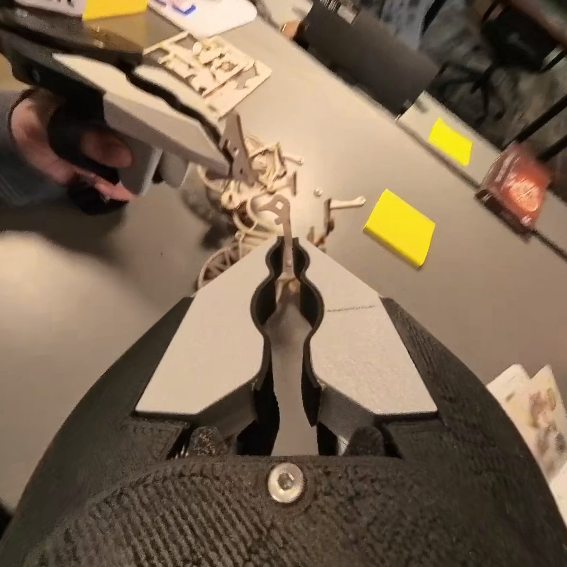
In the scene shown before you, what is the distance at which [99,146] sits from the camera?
165 millimetres

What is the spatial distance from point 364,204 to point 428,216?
3.98 inches

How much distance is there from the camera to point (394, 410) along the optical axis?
66 millimetres

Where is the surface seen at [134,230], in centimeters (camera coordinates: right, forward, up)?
(-12.0, 25.1, 4.4)

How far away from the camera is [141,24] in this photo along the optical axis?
1.214 ft

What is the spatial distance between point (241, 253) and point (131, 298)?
8.8 centimetres

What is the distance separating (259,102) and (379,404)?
0.41 m

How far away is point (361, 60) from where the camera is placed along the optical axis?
53.8cm

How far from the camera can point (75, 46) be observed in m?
0.16

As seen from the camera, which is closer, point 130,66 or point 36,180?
point 130,66

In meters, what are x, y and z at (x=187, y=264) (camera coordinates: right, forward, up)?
(-0.078, 0.255, 0.017)

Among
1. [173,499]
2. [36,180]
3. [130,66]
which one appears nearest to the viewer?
[173,499]

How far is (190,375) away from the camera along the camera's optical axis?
74mm

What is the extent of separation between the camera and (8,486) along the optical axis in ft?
0.55

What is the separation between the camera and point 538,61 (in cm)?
204.9

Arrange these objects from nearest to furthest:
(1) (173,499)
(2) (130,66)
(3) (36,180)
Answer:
(1) (173,499) < (2) (130,66) < (3) (36,180)

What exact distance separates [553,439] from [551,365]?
103 millimetres

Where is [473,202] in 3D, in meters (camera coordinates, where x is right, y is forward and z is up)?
(0.288, 0.459, 0.125)

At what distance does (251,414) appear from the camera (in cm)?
7.5

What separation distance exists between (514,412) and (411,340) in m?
0.26

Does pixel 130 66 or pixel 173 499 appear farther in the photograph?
pixel 130 66

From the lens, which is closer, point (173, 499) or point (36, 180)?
point (173, 499)

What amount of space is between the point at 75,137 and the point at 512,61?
3032mm
